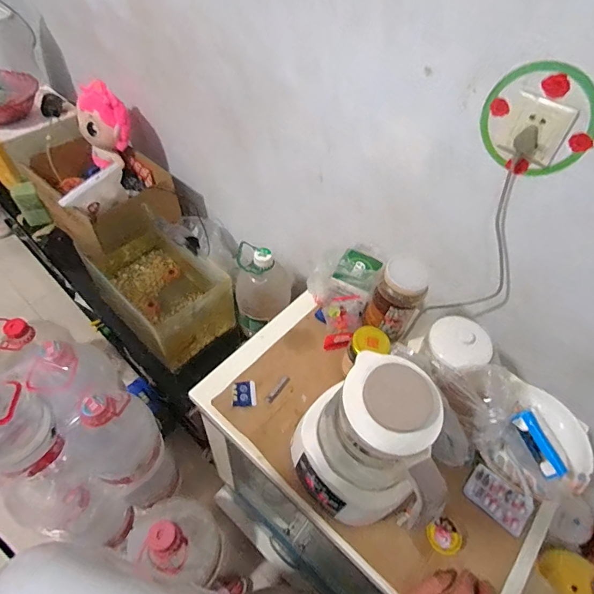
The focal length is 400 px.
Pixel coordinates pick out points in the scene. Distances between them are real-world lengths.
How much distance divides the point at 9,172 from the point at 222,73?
0.835 metres

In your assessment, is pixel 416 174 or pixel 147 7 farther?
pixel 147 7

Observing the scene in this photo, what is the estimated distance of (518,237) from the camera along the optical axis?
0.715 m

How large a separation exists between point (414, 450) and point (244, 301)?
74.5 centimetres

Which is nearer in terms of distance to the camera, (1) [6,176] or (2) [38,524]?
(2) [38,524]

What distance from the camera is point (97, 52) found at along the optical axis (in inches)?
53.48

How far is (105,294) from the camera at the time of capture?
114.8 cm

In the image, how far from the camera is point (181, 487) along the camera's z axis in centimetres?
128.7

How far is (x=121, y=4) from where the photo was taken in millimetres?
1115

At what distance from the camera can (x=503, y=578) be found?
0.537 m

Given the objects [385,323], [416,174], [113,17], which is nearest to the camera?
[385,323]

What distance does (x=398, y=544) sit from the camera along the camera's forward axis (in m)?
0.553

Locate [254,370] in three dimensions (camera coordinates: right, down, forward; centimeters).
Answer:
(-7.3, 12.5, 68.4)

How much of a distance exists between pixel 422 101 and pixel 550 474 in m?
0.603

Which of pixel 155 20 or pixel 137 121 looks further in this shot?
pixel 137 121

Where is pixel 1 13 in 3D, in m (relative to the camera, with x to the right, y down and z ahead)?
(-0.934, -0.899, 1.264)

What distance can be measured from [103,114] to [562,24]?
3.825ft

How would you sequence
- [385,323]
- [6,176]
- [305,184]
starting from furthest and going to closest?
[6,176]
[305,184]
[385,323]

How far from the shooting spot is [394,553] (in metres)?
0.550

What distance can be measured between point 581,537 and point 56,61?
220.0 cm

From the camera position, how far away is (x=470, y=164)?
26.87 inches

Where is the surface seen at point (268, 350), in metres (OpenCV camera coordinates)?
(-0.051, 0.094, 0.707)

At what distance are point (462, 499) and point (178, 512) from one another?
750mm
